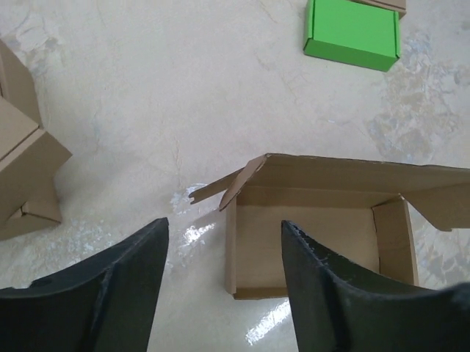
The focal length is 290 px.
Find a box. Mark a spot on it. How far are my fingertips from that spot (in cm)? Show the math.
Where the fingertips would meet: pixel (223, 225), depth ≈ 14.8 cm
Box: pixel (348, 32), depth ≈ 38.0 cm
Ahead = object depth - fingertip depth = 38.0 - 14.8 = 23.2 cm
Right of the fingertips ≈ 15.4 cm
Down from the fingertips ≈ -22.0 cm
Distance = √(ahead² + right² + down²) = √(23.2² + 15.4² + (-22.0)²) = 35.5 cm
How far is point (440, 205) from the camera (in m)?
0.252
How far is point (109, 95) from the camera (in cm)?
33.5
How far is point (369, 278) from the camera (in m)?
0.075
